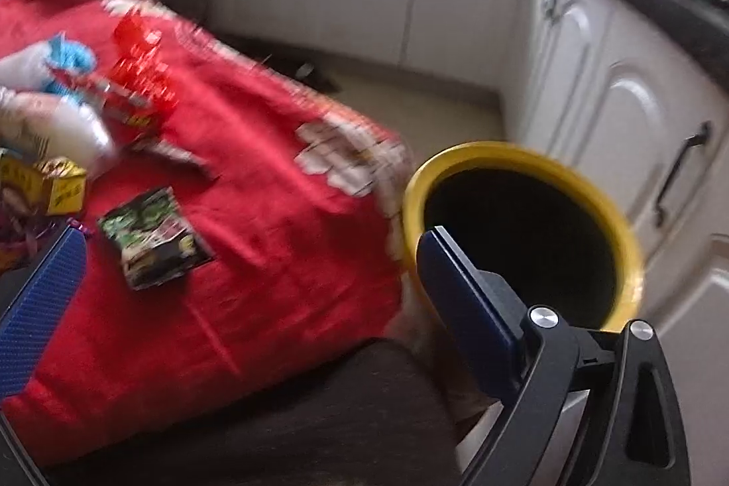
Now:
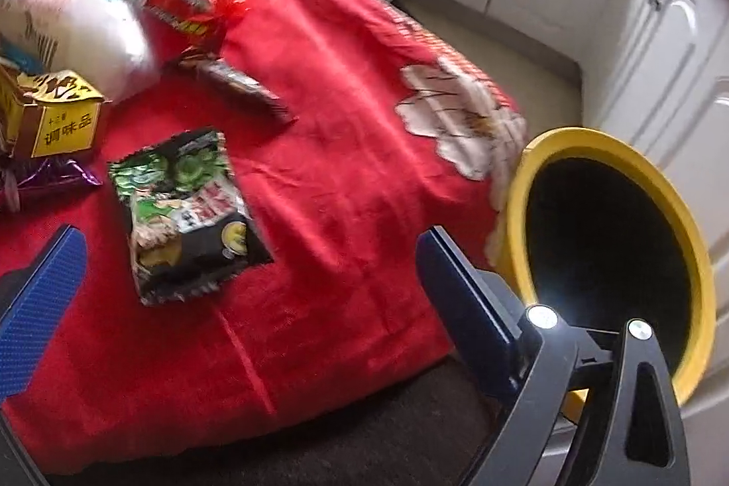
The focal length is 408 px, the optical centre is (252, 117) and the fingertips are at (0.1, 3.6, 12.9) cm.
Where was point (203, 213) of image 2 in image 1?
[166, 235]
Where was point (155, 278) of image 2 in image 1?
[141, 277]
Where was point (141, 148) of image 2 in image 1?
[116, 206]
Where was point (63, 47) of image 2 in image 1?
[53, 142]
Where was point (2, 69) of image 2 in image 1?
[16, 158]
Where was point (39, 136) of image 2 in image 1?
[51, 200]
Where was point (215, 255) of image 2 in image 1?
[176, 257]
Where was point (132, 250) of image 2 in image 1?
[123, 265]
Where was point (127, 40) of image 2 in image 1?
[96, 134]
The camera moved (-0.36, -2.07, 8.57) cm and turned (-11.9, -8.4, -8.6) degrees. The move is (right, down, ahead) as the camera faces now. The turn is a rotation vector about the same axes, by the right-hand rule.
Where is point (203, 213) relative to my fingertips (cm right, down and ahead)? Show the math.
In image 1: (166, 235)
Lens distortion: small
Without the rotation = (166, 235) rotated by (11.9, 8.4, 8.6) degrees = (219, 137)
Parallax in y = 137 − 213 = -76 px
Pixels from centre = 137 − 117 = 20 px
Depth = (focal length × move down − pixels from centre × move ahead) ÷ parallax = (408 × (-2.07) − 20 × 8.57) ÷ (-76) = (-844.56 − 171.4) ÷ (-76) = -1015.96 ÷ (-76) = 13.4 cm
Right of the camera = (x − centre x) × depth ÷ focal length = (203 − 252) × 13.4 ÷ 408 = -1.6 cm
Down from the camera = (y − centre y) × depth ÷ focal length = (213 − 117) × 13.4 ÷ 408 = 3.2 cm
From the fingertips = (right, down, depth) − fingertips = (-1.6, 3.2, 13.4) − (0.1, 3.6, 12.9) = (-1.7, -0.4, 0.5) cm
Between the fingers? maybe
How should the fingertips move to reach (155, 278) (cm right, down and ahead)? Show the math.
In image 1: (141, 277)
Lens distortion: large, but it mostly cancels out here
Without the rotation = (141, 277) rotated by (11.9, 8.4, 8.6) degrees = (193, 170)
Parallax in y = 170 − 278 = -108 px
Pixels from centre = 170 − 117 = 53 px
Depth = (focal length × move down − pixels from centre × move ahead) ÷ parallax = (408 × (-2.07) − 53 × 8.57) ÷ (-108) = (-844.56 − 454.21) ÷ (-108) = -1298.77 ÷ (-108) = 12.0 cm
Right of the camera ≈ -3.1 cm
Down from the camera ≈ 5.1 cm
From the fingertips = (right, down, depth) − fingertips = (-3.1, 5.1, 12.0) − (0.1, 3.6, 12.9) = (-3.2, 1.5, -0.9) cm
Between the fingers? maybe
